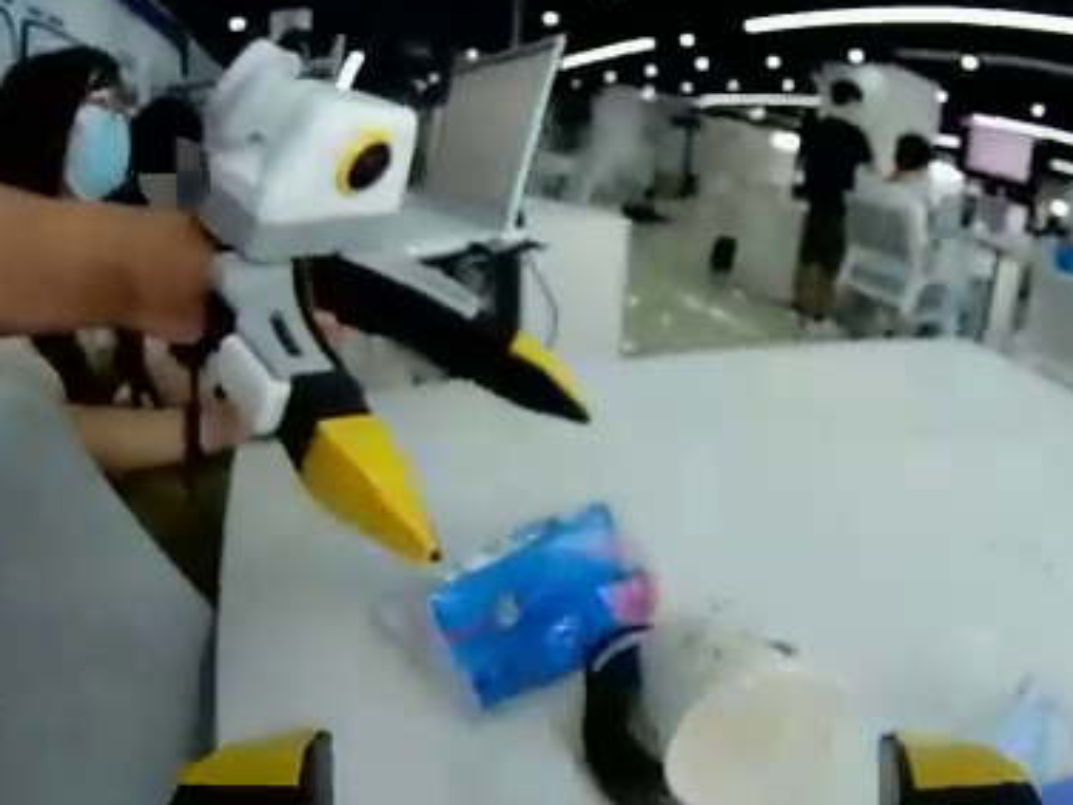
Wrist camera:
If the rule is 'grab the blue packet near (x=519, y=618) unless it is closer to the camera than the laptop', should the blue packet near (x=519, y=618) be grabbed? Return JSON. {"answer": "no"}
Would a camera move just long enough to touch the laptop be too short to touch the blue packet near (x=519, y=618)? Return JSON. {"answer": "no"}
